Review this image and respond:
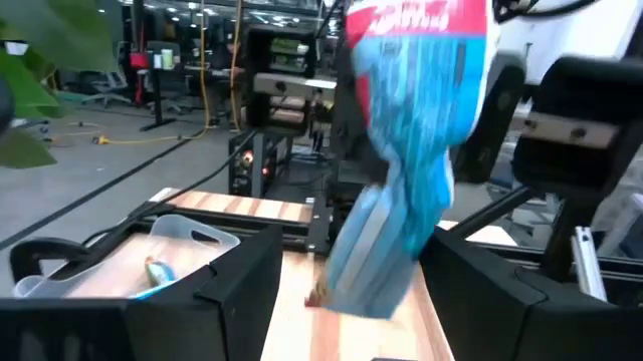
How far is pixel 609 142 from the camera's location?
0.481 feet

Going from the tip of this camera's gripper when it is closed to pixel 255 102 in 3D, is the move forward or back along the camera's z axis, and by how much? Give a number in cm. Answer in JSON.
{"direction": "forward", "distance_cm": 7.9}

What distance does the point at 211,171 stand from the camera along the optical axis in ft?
10.358

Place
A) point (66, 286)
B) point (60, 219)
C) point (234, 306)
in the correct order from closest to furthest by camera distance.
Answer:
1. point (234, 306)
2. point (66, 286)
3. point (60, 219)

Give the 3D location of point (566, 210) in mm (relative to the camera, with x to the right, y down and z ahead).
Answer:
(388, 43, 516)

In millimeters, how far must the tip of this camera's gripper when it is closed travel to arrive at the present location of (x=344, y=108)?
64

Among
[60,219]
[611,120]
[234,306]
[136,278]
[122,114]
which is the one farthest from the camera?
[122,114]

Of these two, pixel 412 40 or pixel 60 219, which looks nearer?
pixel 412 40

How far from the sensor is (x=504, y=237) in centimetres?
66.3

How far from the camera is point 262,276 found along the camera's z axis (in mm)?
82

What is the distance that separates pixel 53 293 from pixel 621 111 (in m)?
0.549

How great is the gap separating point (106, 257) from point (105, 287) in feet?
0.249

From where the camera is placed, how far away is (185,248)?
52.8cm

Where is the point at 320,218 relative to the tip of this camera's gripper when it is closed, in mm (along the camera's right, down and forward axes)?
(-16, 47, 516)

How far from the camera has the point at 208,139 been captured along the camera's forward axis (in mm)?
4118

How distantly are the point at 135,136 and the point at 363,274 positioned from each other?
4503 mm

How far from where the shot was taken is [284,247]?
557mm

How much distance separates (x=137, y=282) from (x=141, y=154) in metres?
3.402

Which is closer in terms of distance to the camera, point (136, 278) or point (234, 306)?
point (234, 306)

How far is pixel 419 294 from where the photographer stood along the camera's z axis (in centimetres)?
48.5

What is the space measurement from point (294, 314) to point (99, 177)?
3.027 meters

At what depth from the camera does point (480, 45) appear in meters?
0.077

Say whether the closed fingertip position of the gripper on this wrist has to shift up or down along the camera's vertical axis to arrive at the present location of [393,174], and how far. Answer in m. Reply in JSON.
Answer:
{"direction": "up", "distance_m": 0.021}

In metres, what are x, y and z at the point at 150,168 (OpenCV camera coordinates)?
(-1.650, -0.138, 3.074)

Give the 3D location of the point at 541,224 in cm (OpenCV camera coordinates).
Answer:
(146.3, 27.4, 217.0)

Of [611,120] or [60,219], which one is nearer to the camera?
[611,120]

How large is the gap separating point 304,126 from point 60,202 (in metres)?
2.871
